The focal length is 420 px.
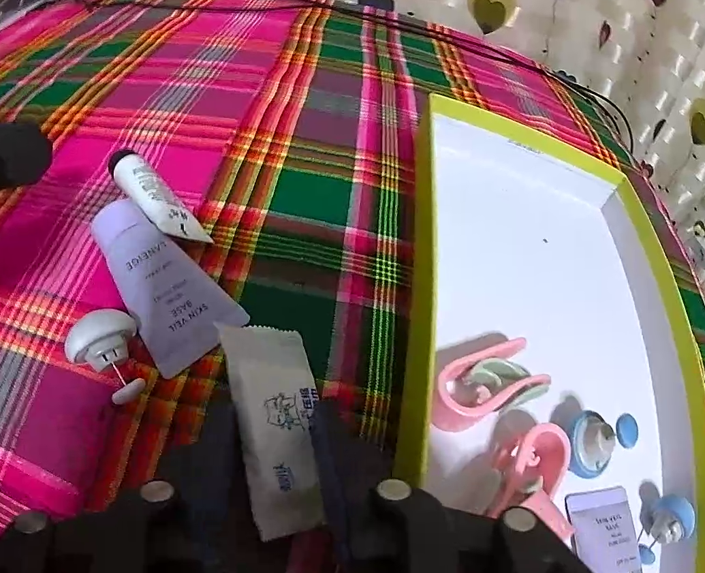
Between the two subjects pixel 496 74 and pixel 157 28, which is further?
pixel 496 74

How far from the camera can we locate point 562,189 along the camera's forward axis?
0.25 meters

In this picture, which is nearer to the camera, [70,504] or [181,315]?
[70,504]

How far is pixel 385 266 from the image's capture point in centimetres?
18.3

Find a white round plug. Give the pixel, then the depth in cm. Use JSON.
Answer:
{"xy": [99, 338], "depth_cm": 11.2}

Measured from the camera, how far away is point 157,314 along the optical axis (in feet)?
0.44

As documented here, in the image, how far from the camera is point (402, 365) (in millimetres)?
156

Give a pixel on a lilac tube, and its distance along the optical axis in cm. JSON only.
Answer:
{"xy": [162, 292], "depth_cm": 13.8}

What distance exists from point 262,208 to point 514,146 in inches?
6.38

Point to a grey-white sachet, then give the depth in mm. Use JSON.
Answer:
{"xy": [278, 436], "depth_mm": 115}

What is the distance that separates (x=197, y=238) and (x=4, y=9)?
22.32 inches

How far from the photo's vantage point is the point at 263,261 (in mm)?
170

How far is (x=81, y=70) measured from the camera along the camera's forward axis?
245 millimetres

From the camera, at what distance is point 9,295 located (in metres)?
0.13

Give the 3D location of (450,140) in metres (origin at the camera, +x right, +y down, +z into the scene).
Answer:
(0.062, -0.088, 0.240)

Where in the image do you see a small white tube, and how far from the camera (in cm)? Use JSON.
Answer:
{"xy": [157, 191], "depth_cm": 15.7}

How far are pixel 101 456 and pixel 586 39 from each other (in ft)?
2.22

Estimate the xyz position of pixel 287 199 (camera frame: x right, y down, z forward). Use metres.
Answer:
(-0.030, -0.041, 0.195)

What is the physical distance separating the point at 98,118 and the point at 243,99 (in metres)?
0.09

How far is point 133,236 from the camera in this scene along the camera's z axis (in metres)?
0.14

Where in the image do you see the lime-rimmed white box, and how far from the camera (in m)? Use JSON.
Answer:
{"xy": [428, 300], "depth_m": 0.139}
